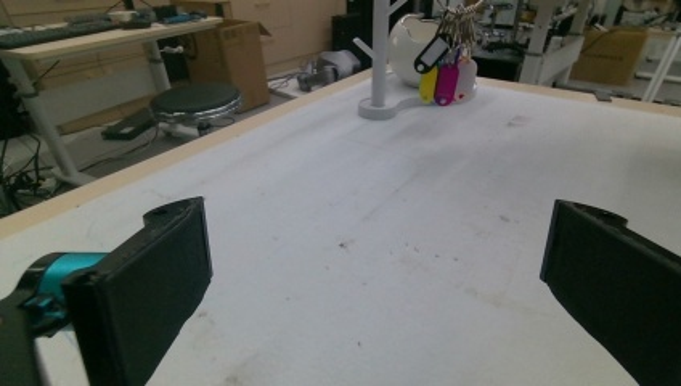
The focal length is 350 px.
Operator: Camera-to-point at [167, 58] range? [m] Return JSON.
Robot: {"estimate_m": 1.96}
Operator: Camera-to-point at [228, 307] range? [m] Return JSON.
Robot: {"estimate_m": 0.24}
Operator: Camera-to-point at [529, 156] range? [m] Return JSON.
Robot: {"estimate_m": 0.41}
